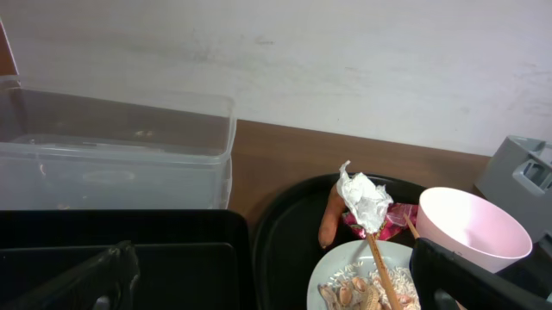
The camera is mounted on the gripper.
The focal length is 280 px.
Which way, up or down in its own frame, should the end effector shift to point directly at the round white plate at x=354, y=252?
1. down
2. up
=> 1
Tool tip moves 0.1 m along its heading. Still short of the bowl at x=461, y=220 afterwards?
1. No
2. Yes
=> 2
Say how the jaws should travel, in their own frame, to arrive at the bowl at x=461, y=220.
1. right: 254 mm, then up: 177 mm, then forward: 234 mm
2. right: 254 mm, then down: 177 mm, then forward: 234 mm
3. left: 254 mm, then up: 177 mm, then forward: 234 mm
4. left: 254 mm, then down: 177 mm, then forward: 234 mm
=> 2
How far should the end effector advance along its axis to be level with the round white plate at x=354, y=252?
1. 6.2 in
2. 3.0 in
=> 1
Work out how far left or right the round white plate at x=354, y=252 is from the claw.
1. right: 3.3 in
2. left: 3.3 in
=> 1
